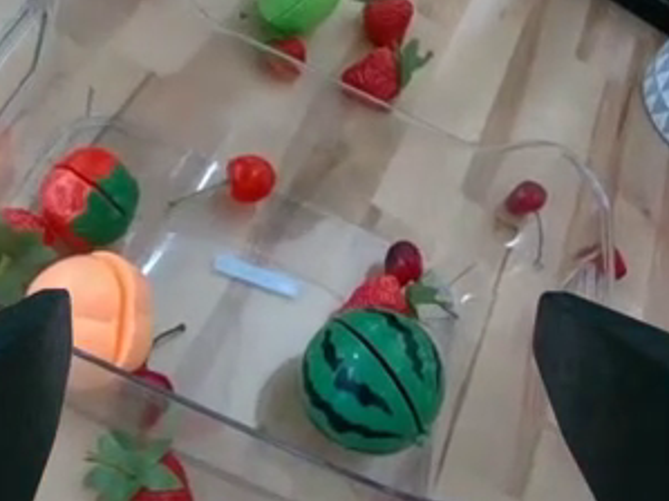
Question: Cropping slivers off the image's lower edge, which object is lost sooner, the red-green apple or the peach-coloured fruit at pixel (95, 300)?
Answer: the peach-coloured fruit

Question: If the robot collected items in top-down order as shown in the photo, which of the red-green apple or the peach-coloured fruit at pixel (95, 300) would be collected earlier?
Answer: the red-green apple

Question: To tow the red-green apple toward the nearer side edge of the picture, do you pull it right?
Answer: no

